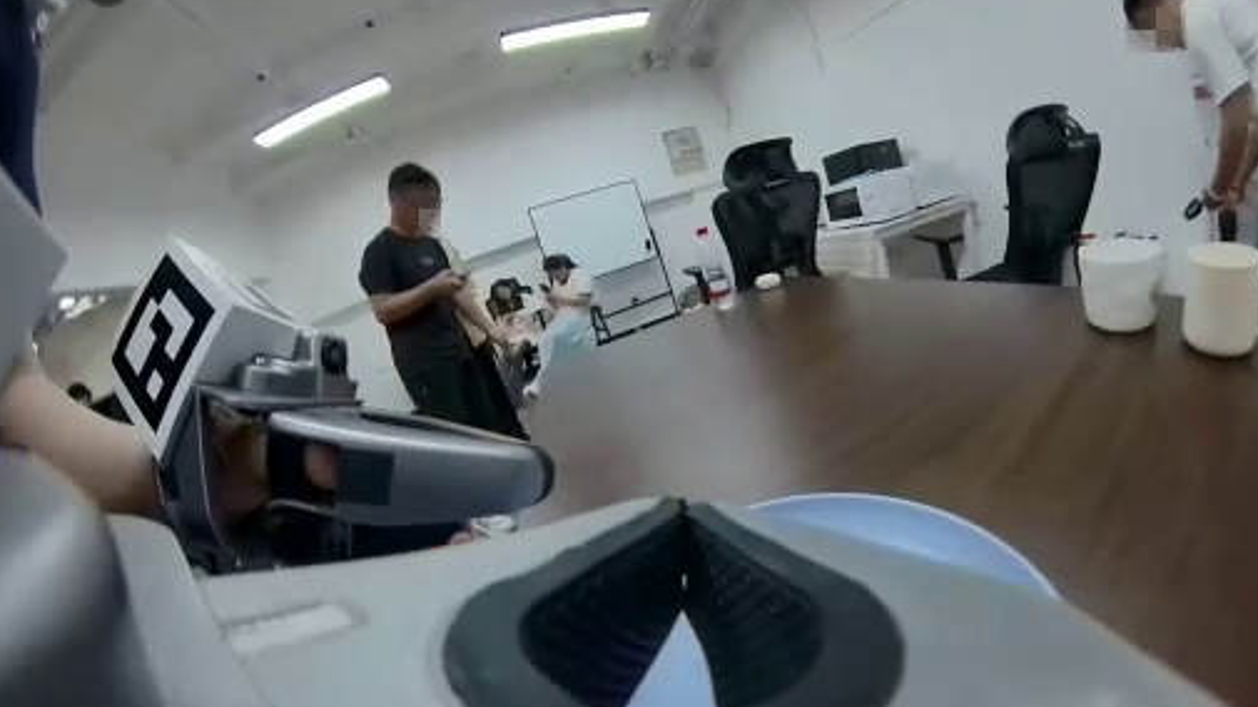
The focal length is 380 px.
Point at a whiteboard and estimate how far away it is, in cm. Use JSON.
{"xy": [601, 227], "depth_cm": 417.0}
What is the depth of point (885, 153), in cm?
249.5
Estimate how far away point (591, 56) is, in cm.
389.2
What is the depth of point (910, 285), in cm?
72.2
